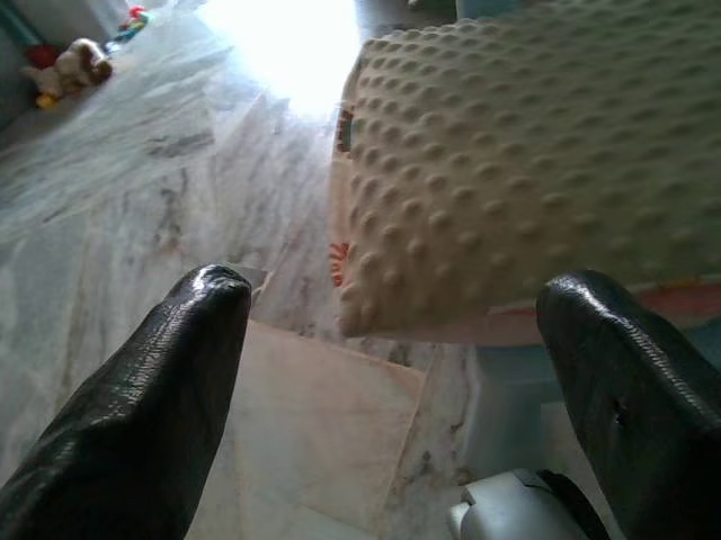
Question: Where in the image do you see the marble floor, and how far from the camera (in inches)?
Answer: (145, 214), 39.3 inches

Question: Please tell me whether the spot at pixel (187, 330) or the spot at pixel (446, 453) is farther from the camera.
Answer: the spot at pixel (446, 453)

